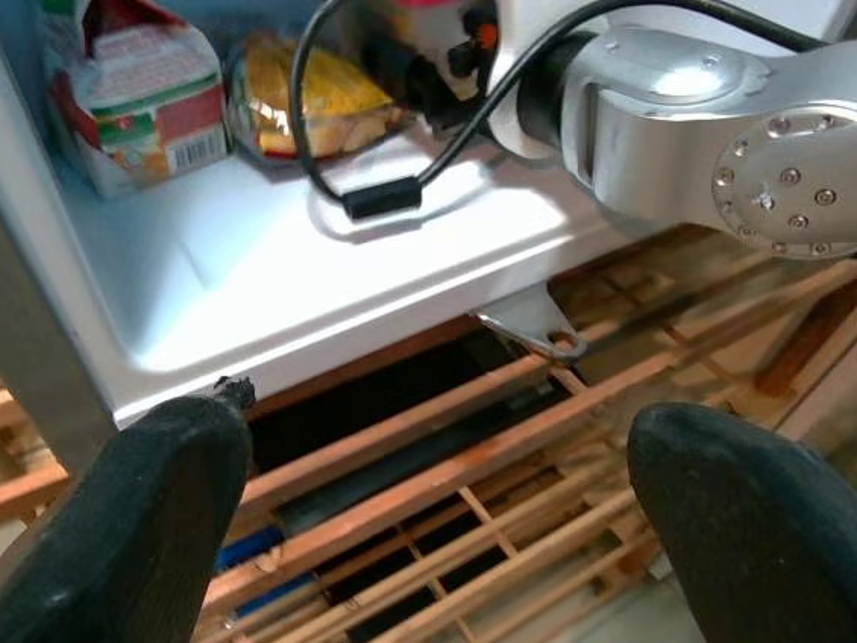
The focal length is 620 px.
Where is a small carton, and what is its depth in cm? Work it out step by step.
Location: (135, 97)
Edges: (47, 100), (222, 86)
Apparent size = √((222 − 47)² + (100 − 86)²) = 176 px
Physical size ≈ 7.3 cm
Distance from the camera = focal length × physical size ÷ apparent size = 620 × 7.3 ÷ 176 = 25.7 cm
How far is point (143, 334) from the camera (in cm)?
22.0
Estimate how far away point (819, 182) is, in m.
0.189
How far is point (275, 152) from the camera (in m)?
0.282
